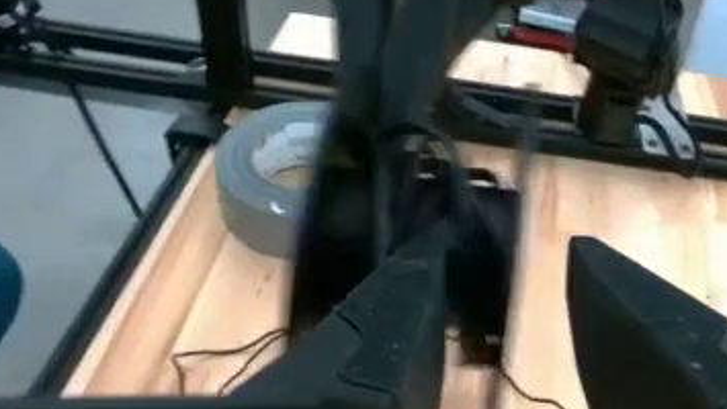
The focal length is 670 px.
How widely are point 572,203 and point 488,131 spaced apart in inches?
4.12

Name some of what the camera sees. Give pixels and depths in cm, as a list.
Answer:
- blurred dark disc (338, 213): 14.0 cm

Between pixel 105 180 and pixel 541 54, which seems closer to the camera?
pixel 541 54

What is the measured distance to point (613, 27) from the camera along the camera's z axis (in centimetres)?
51.4

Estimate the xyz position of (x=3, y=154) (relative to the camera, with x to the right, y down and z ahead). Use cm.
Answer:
(-87.9, -12.9, 174.3)

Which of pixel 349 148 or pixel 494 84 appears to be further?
pixel 494 84

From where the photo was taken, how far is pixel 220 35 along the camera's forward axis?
59.7 centimetres

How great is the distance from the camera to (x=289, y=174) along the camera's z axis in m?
0.57

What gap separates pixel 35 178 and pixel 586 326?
178.4 centimetres

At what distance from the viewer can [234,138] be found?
0.55 meters

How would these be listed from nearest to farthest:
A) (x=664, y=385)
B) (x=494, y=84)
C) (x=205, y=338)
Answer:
(x=664, y=385)
(x=205, y=338)
(x=494, y=84)

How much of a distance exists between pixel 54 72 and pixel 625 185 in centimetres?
55.8

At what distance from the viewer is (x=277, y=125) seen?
56.3cm

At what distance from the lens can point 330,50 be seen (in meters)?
0.72

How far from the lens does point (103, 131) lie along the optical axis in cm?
181.0

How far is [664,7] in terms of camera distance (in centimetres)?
50.7

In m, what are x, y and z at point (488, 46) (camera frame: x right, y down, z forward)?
(0.144, -0.182, 0.738)

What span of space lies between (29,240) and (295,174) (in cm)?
118.3
